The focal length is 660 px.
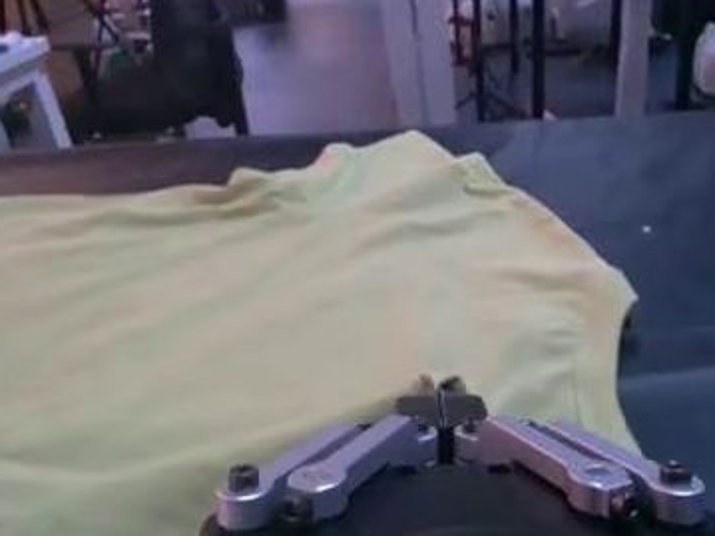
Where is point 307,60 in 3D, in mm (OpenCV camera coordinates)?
(-284, -1203, 3805)

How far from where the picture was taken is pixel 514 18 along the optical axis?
3.19m

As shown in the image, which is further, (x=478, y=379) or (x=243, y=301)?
(x=243, y=301)

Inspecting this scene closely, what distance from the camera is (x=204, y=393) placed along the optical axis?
33.8cm

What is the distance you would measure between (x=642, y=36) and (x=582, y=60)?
2.02 meters

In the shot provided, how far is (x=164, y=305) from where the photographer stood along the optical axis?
0.41 metres

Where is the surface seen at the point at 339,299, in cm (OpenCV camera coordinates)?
(-1.0, 1.8, 38.7)

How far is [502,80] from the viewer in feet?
10.28

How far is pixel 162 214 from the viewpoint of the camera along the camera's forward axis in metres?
0.51

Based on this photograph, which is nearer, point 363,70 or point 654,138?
point 654,138

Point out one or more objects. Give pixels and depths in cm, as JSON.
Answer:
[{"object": "shirt", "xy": [146, 309], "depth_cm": 40.8}]

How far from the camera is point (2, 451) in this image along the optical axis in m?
0.33

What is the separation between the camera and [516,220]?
1.416 ft

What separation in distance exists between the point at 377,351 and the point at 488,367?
5.9 cm

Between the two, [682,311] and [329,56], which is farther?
[329,56]

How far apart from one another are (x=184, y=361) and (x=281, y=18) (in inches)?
189.97

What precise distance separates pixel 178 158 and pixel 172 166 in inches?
0.72

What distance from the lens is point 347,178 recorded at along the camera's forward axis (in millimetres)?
521
